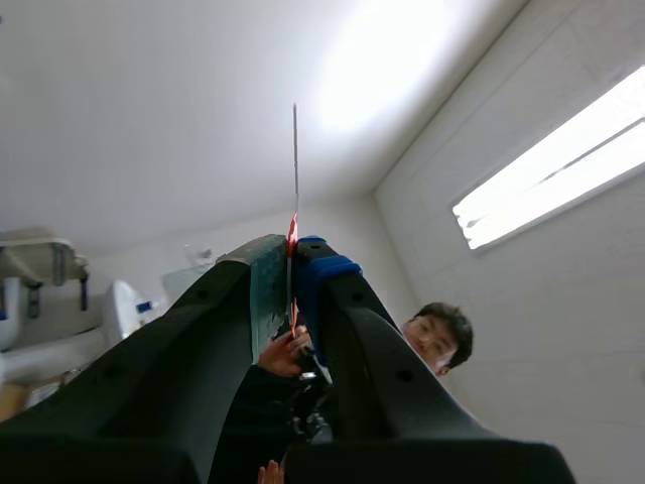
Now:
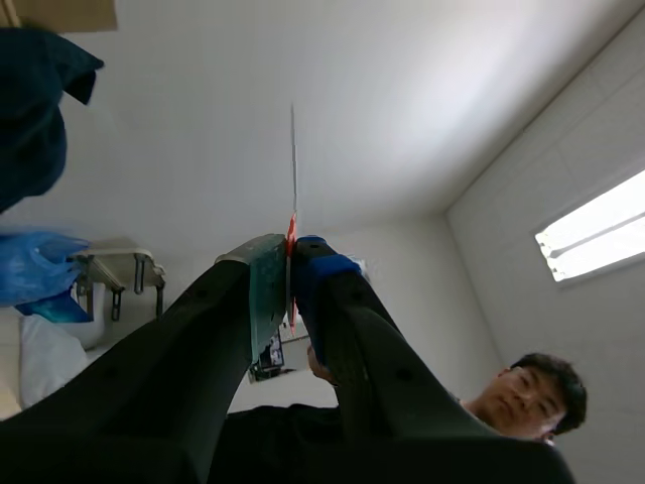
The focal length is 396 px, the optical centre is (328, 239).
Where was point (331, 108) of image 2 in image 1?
[253, 85]
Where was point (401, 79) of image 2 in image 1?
[321, 57]
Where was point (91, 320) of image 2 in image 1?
[5, 318]
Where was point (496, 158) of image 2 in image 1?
[416, 137]
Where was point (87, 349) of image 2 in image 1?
[3, 350]
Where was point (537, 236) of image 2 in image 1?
[454, 208]
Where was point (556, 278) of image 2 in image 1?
[471, 246]
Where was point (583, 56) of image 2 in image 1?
[485, 40]
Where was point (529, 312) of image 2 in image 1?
[451, 279]
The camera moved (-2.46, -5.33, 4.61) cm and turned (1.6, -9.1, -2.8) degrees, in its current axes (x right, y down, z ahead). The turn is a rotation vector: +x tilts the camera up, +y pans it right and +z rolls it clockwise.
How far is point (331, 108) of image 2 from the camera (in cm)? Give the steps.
Same point in image 1: (253, 85)
Lens distortion: small
With the camera's turn undone = (253, 85) rotated by (-1.6, 9.1, 2.8) degrees = (324, 98)
Shift in y = 98 - 108 = -10 px
Pixels from centre = 98 - 239 = -141 px
Depth = (focal length * move down - pixels from centre * move ahead) / shift = (396 * (-5.33) - (-141) * 4.61) / (-10) = (-2110.68 - (-650.01)) / (-10) = -1460.67 / (-10) = 146.1 cm
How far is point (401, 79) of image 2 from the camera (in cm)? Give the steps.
Same point in image 1: (321, 57)
Lens distortion: small
With the camera's turn undone = (321, 57) rotated by (-1.6, 9.1, 2.8) degrees = (393, 70)
Shift in y = 70 - 79 = -9 px, too small to triangulate
Estimated depth: about 138.0 cm
